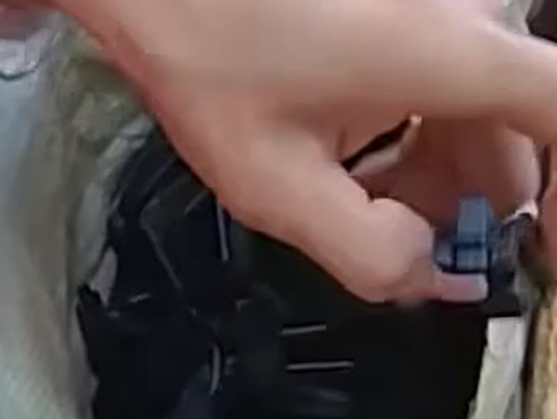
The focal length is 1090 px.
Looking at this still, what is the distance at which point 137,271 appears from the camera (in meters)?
0.642

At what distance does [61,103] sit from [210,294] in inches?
5.01

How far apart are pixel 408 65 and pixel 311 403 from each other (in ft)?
1.250

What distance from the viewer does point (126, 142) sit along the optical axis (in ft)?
2.002

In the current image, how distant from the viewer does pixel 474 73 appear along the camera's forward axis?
0.678 feet

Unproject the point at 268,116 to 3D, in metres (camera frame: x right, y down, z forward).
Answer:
(-0.002, -0.019, 0.220)

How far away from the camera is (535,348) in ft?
1.169

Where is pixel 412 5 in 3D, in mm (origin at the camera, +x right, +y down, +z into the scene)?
(26, -39, 206)

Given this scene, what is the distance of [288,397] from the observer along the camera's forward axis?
22.44 inches

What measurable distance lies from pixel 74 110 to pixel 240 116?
355 millimetres

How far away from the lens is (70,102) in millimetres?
551

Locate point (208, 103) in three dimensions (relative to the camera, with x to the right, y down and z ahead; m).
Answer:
(-0.014, -0.021, 0.221)

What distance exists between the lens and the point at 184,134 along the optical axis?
22.7 centimetres

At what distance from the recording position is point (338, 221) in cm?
22.3

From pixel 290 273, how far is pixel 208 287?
0.046 metres

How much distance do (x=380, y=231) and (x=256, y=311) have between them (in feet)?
1.189

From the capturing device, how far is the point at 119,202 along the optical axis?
2.031 feet

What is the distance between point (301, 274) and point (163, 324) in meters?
0.077
